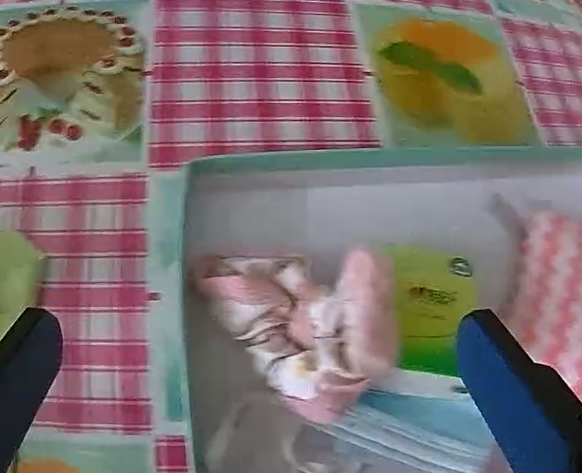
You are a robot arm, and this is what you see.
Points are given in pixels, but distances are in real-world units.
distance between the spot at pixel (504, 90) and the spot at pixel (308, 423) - 23.9 cm
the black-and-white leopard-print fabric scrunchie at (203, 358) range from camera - Not in this picture
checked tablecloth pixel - (257, 63)
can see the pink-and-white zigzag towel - Yes
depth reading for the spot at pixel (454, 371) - 17.3 cm
